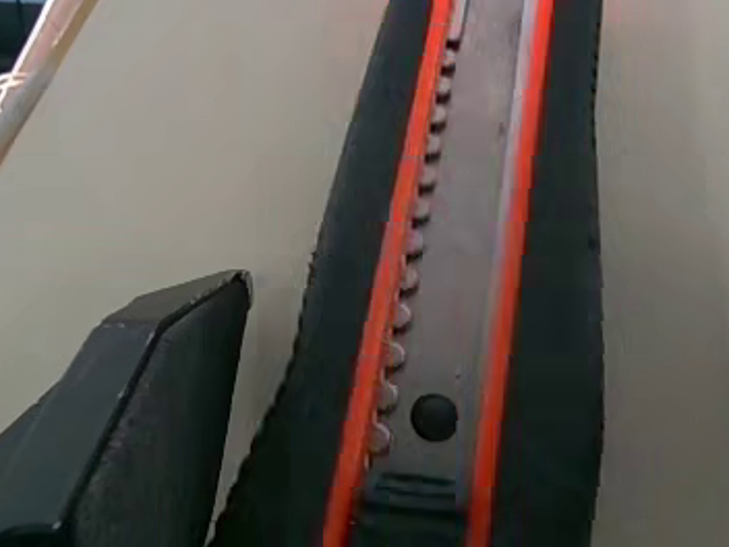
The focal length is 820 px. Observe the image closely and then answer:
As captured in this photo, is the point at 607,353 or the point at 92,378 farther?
the point at 607,353

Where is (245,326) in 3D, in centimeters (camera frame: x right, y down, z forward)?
(-1.5, 0.7, 11.0)

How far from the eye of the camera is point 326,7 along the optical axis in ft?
0.435

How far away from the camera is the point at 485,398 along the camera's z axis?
84 mm

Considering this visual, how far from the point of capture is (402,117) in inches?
3.92

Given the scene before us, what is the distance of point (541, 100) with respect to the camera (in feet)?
0.318

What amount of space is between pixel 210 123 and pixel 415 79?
3.6cm

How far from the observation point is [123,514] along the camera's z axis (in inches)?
2.61

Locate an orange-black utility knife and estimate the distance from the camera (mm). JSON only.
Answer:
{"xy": [460, 276], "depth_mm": 93}

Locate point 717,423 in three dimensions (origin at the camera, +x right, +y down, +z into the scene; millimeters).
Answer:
(41, 18, 92)

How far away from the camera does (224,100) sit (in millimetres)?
125

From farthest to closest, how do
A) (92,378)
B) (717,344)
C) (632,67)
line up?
1. (632,67)
2. (717,344)
3. (92,378)

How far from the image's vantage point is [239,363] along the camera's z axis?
0.348 feet

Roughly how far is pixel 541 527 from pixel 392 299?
0.096ft

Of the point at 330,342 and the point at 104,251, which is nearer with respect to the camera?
the point at 330,342

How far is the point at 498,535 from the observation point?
73 mm

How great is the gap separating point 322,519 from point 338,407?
0.011 m
